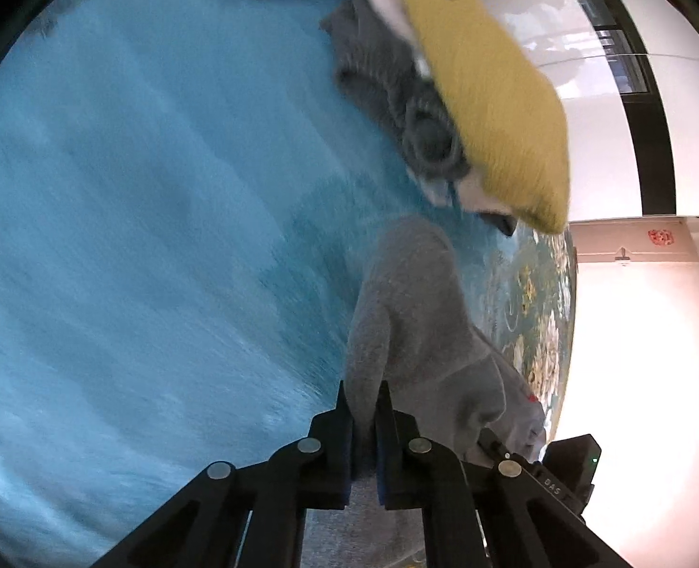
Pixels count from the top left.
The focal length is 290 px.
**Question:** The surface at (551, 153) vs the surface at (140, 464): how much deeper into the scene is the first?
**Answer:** Approx. 0.090m.

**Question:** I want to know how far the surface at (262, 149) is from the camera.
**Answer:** Approx. 0.159m.

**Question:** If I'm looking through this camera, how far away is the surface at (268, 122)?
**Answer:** Approx. 0.162m.

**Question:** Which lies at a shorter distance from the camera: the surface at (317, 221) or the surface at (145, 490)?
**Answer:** The surface at (145, 490).

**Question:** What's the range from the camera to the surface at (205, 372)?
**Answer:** Approx. 0.127m.

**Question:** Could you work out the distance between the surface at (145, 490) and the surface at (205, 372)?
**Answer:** Approx. 0.076m.

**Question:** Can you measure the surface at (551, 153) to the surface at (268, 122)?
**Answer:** Approx. 0.221m.

